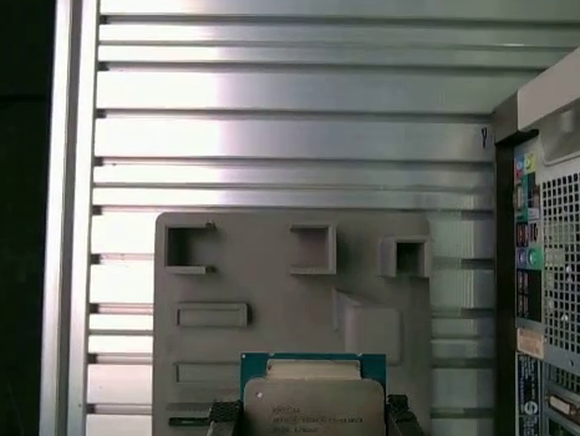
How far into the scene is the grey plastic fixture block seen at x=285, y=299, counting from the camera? 391 millimetres
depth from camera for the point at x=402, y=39 414 millimetres
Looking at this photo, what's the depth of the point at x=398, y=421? 138 millimetres
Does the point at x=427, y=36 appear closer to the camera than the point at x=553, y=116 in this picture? no
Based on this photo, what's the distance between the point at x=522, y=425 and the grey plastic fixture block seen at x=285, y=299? 205 millimetres
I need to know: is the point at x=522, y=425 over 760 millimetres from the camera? no
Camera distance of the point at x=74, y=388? 390 millimetres
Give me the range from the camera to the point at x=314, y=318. 390 millimetres
